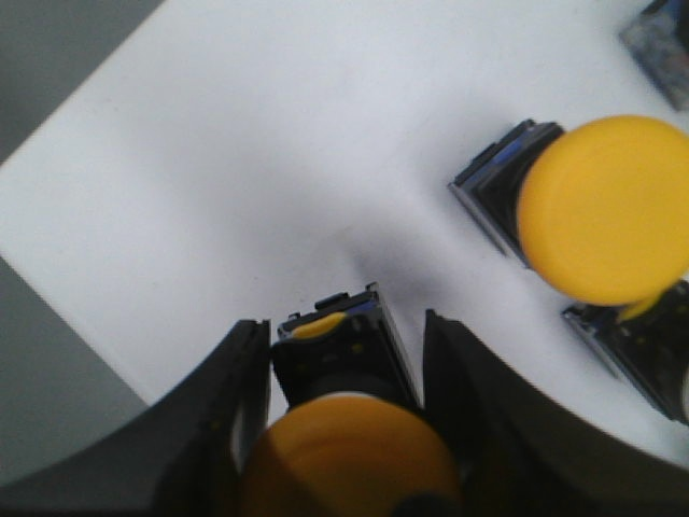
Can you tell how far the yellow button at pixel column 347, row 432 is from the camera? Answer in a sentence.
The yellow button at pixel column 347, row 432 is at a depth of 3.5 in.

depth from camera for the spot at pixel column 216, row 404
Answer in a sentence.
The spot at pixel column 216, row 404 is at a depth of 3.3 in.

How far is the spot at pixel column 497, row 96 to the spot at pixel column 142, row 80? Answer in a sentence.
A straight line from the spot at pixel column 497, row 96 to the spot at pixel column 142, row 80 would be 4.5 in long.

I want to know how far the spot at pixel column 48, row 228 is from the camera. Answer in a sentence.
The z-distance from the camera to the spot at pixel column 48, row 228 is 7.1 in.

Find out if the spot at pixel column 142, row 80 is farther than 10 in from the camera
nope

